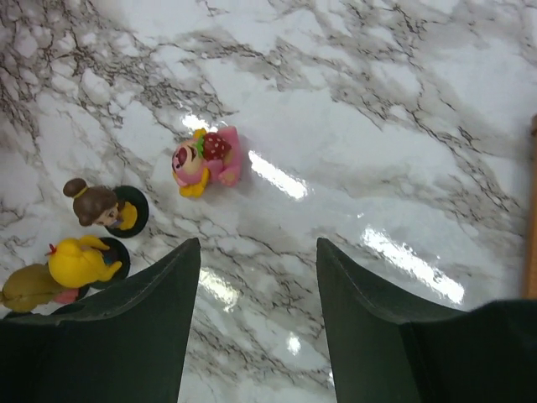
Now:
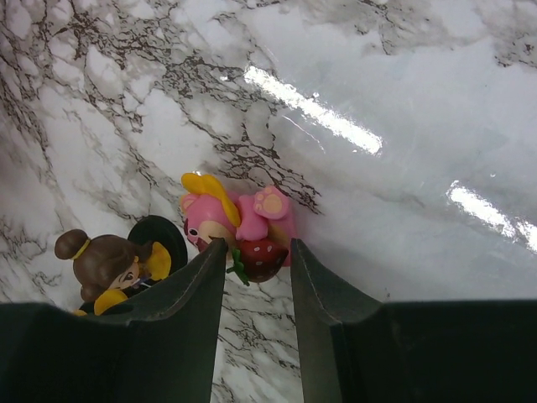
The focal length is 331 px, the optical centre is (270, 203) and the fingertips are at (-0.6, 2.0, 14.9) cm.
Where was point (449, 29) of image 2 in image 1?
[310, 81]
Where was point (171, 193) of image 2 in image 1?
[140, 169]
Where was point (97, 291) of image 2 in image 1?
[90, 218]
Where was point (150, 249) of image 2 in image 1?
[124, 204]
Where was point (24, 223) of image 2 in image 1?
[4, 196]
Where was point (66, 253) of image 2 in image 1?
[72, 191]
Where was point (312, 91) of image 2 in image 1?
[238, 108]
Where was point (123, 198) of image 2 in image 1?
[101, 174]
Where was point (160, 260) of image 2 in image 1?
[130, 212]
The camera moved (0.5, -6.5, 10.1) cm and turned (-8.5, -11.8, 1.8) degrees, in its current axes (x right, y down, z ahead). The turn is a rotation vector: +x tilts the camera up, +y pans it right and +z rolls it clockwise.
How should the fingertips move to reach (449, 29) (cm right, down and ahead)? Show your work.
Match in image 1: (310, 81)
Lens distortion: small
Without the rotation = (310, 81) rotated by (8.5, 11.8, -1.8) degrees = (383, 11)
Parallax in x = 383 - 449 = -66 px
Pixels from centre = 383 - 270 = 113 px
Depth = (focal length * move right - pixels from centre * move ahead) / parallax = (331 * 0.5 - 113 * 10.1) / (-66) = (165.5 - 1141.3) / (-66) = -975.8 / (-66) = 14.8 cm
Right of the camera ~ 8.1 cm
Down from the camera ~ -7.9 cm
From the fingertips = (right, down, depth) - fingertips = (8.1, -7.9, 14.8) - (-0.6, 2.0, 14.9) = (8.7, -9.9, -0.1) cm
Between the fingers? no
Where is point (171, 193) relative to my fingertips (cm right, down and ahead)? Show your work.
Match in image 1: (140, 169)
Lens distortion: small
Without the rotation = (140, 169) rotated by (8.5, 11.8, -1.8) degrees = (210, 124)
Parallax in y = 124 - 193 = -69 px
Pixels from centre = 124 - 203 = -79 px
Depth = (focal length * move down - pixels from centre * move ahead) / parallax = (331 * (-6.5) - (-79) * 10.1) / (-69) = (-2151.5 - (-797.9)) / (-69) = -1353.6 / (-69) = 19.6 cm
Right of the camera = (x - centre x) * depth / focal length = (171 - 270) * 19.6 / 331 = -5.9 cm
Down from the camera = (y - centre y) * depth / focal length = (193 - 203) * 19.6 / 331 = -0.6 cm
From the fingertips = (right, down, depth) - fingertips = (-5.9, -0.6, 19.6) - (-0.6, 2.0, 14.9) = (-5.3, -2.6, 4.7) cm
Between the fingers? no
